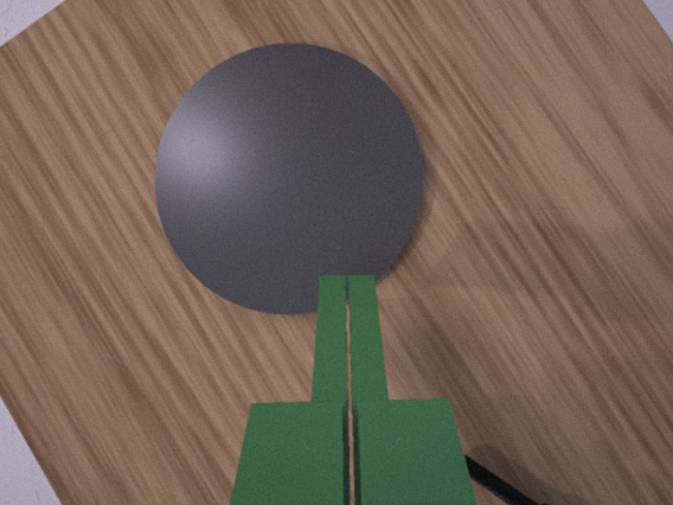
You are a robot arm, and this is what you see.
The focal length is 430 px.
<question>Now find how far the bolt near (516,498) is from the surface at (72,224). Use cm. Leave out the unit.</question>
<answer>19.0</answer>
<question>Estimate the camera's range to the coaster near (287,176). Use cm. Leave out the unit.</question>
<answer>15.8</answer>
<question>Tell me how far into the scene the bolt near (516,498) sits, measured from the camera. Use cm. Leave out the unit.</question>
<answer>14.7</answer>
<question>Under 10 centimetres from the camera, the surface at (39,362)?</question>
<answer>nope</answer>
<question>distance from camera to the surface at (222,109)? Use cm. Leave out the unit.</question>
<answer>16.0</answer>
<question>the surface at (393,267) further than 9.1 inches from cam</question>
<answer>nope</answer>
